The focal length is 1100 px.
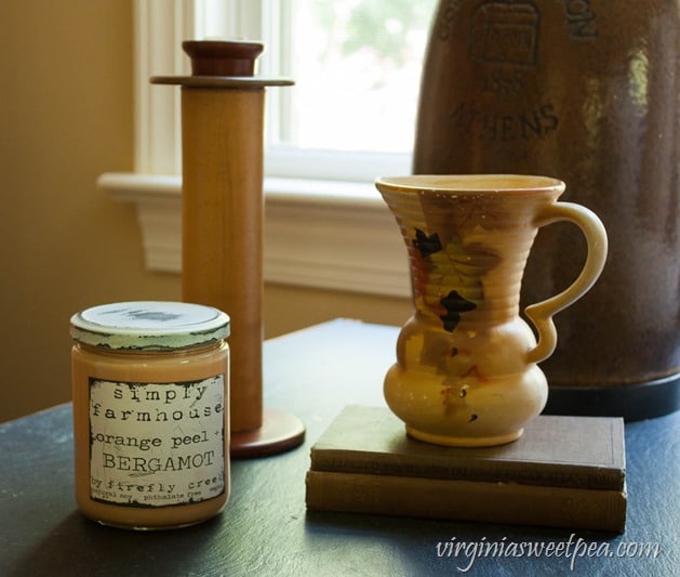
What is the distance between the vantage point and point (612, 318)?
75 cm

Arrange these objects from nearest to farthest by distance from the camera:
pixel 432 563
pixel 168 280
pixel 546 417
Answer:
pixel 432 563
pixel 546 417
pixel 168 280

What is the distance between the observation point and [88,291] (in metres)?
1.63

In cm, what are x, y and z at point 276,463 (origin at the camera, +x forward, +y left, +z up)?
(68, 4, -11)

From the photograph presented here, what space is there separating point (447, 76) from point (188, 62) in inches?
29.9

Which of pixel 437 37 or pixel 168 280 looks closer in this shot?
pixel 437 37

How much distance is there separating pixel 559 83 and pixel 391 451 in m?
0.29

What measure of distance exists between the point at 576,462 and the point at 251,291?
0.78 ft

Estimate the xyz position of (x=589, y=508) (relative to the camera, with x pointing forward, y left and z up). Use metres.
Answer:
(0.56, -0.13, -0.11)

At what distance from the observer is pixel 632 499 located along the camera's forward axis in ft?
2.04

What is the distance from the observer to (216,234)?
0.68 m

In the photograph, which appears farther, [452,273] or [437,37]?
[437,37]

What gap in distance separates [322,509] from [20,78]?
1.24 m

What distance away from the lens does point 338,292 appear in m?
1.41

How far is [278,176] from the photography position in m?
1.55

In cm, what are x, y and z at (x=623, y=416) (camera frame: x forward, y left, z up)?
(77, -20, -9)

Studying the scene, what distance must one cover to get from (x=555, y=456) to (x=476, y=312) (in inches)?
3.4

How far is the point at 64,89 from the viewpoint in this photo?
162cm

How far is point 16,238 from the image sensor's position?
169 cm

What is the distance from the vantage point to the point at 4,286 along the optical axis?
5.63ft

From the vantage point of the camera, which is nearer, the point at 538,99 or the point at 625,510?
the point at 625,510

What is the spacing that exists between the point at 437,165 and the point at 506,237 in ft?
0.71

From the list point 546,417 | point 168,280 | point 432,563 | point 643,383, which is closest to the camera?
point 432,563
